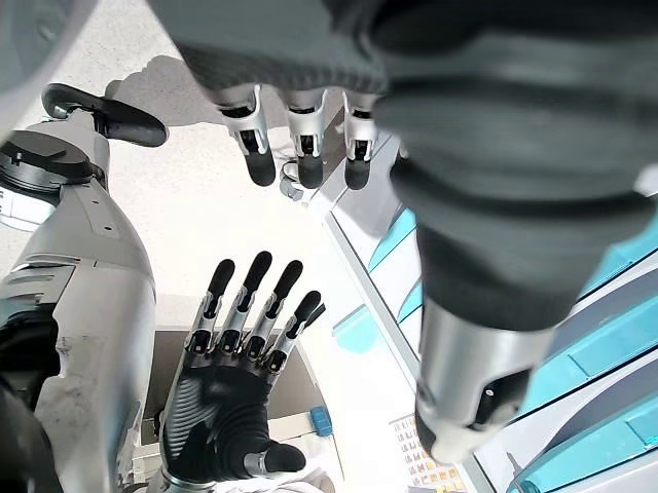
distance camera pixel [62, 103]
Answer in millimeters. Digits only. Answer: 557
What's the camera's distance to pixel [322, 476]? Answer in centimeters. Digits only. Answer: 115.7
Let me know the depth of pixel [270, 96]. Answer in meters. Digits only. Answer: 0.721
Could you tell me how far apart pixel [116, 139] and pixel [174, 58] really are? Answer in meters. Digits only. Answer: 0.192
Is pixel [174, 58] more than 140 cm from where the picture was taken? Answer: No.
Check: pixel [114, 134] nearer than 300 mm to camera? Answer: No.
